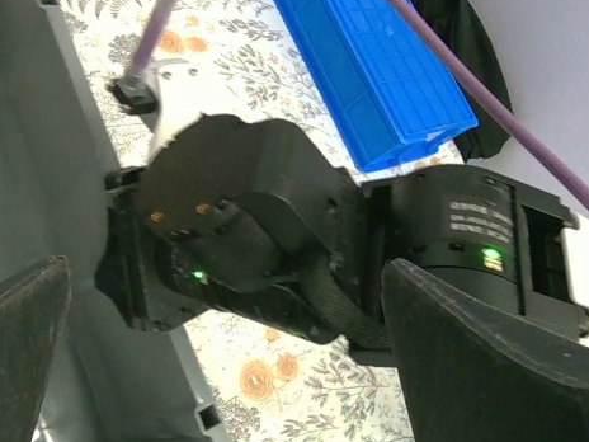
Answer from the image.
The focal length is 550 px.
Q: Say the depth of the point at (499, 180). (in inches)
A: 9.3
Q: In the actual world, the point at (377, 142) is how far from the point at (499, 180)? (in inches)
A: 20.0
Q: Give me the range from the camera to the point at (377, 142). (in inches)
A: 29.0
Q: As seen in the photo, which lies farther from the camera: the point at (418, 400) or the point at (556, 374)?
A: point at (418, 400)
Q: Is it more than 50 inches from the camera to the point at (269, 356)?
A: no
Q: The point at (306, 380) — depth? (in inches)
A: 23.5
Q: How much distance lies between the point at (418, 400) and the point at (306, 380), point to point? (in inches)
A: 19.1
